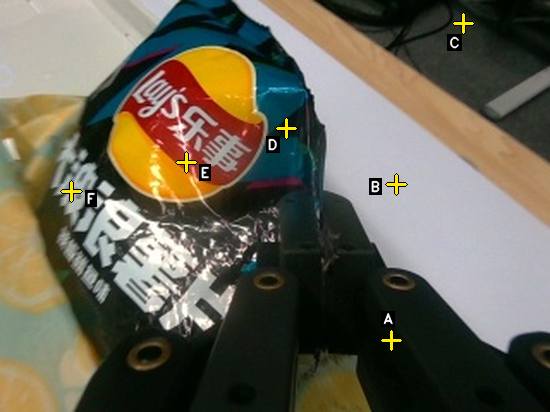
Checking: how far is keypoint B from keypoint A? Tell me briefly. roughly 25.3 cm
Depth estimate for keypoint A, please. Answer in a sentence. The camera is 6.3 cm from keypoint A.
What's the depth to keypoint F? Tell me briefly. Estimated at 15.0 cm.
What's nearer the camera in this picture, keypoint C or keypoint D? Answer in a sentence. That's keypoint D.
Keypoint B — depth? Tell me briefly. Estimated at 30.0 cm.
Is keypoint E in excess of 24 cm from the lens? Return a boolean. False
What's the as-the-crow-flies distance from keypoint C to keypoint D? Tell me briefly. 180.6 cm or so.
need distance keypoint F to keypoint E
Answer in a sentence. It's about 5.9 cm.
